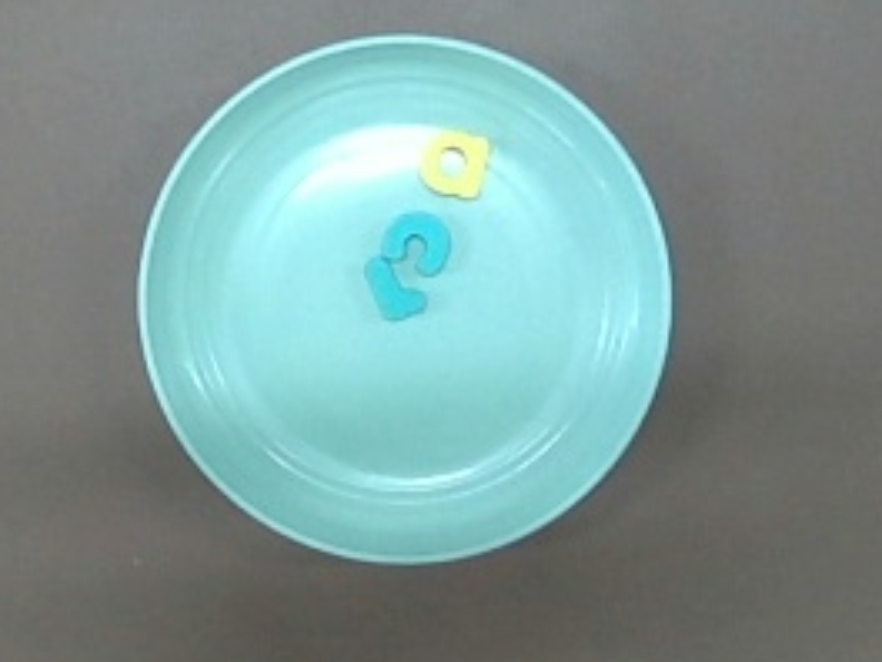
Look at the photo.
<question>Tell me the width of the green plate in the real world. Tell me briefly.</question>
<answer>Close to 196 mm.</answer>
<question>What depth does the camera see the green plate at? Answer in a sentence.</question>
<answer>The depth is 501 mm.</answer>
